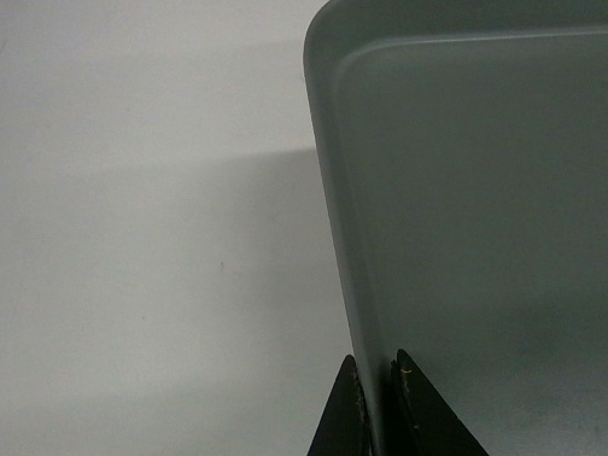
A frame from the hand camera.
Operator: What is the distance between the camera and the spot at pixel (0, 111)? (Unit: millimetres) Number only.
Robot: 242
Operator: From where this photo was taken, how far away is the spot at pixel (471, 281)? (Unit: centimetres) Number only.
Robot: 11
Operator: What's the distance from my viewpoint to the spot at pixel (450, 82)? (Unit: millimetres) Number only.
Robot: 154
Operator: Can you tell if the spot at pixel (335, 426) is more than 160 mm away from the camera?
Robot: No.
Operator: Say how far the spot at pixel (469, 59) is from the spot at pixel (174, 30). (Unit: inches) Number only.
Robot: 7
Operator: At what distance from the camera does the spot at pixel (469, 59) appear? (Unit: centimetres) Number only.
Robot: 16
